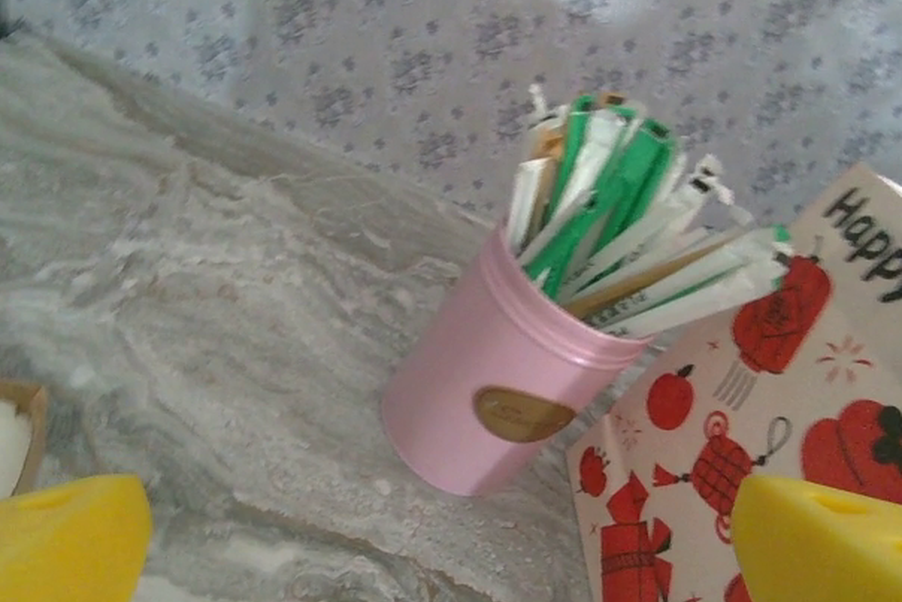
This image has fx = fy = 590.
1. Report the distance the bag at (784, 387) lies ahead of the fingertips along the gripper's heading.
16.1 centimeters
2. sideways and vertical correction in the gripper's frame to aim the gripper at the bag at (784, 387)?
right: 16.4 centimeters and down: 9.0 centimeters
